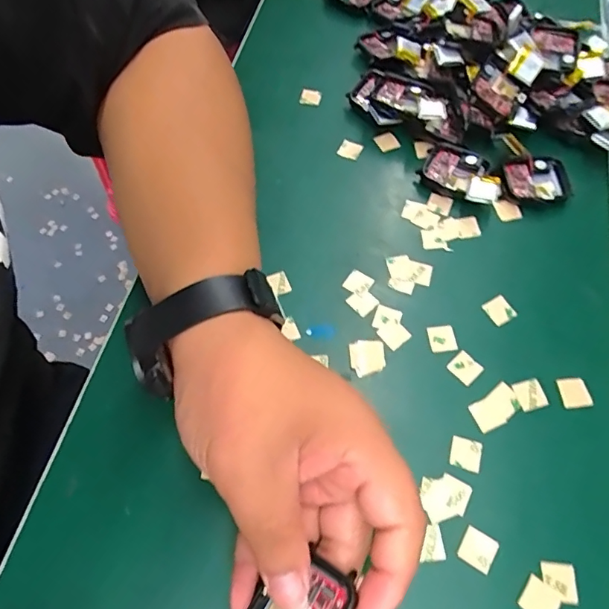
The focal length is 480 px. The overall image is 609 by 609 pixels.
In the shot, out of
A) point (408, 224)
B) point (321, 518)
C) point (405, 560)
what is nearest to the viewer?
point (405, 560)

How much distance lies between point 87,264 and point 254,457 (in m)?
1.110

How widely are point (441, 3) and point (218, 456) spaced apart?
413 mm

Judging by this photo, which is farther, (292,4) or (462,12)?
(292,4)

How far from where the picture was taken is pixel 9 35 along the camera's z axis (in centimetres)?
22.6

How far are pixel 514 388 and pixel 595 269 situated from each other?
101 mm

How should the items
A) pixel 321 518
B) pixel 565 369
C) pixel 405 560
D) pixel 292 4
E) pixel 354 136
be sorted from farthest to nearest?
pixel 292 4 → pixel 354 136 → pixel 565 369 → pixel 321 518 → pixel 405 560

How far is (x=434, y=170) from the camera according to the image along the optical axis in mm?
333

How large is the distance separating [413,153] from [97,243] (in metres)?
1.017

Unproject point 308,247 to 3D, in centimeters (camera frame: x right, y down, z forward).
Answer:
(0.3, -3.8, 31.9)

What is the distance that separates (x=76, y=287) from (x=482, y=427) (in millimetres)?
1075

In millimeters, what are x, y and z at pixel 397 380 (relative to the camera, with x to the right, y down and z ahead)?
(54, 44, 276)

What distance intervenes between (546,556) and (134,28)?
357mm

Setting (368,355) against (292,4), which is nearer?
(368,355)

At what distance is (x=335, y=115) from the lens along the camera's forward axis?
37.2 centimetres

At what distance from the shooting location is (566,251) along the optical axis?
12.11 inches

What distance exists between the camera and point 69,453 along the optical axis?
0.254 m

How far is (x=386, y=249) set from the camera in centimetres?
31.5

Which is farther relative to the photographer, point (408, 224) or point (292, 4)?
point (292, 4)

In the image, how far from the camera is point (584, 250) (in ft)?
1.013

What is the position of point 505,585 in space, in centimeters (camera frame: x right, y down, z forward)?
(9.6, 13.4, 22.8)

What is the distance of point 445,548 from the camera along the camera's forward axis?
235 millimetres

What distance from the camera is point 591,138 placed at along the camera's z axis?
0.336 metres
